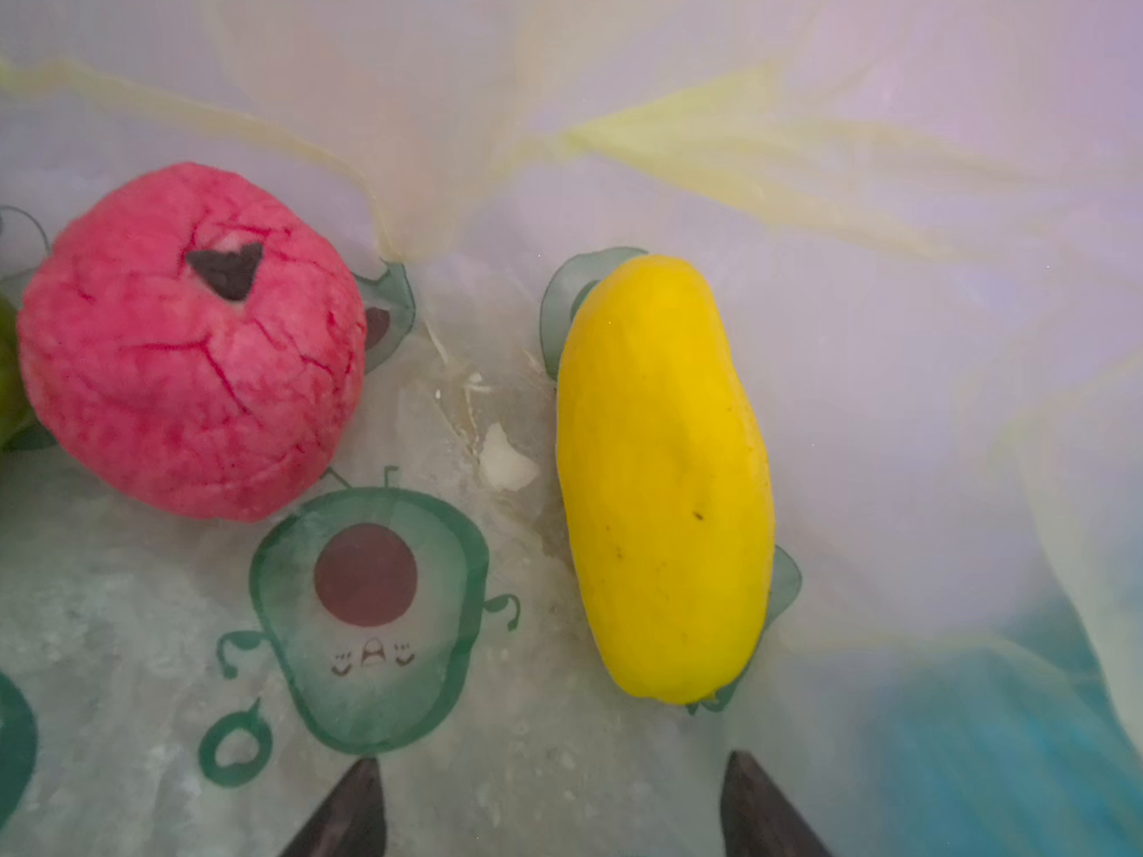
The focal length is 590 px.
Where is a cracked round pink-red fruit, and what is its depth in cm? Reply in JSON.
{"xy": [193, 309], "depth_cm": 10.7}
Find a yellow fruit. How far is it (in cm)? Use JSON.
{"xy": [661, 457], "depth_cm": 13.3}
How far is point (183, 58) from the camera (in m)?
0.195
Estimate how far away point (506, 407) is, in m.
0.189
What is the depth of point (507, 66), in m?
0.247
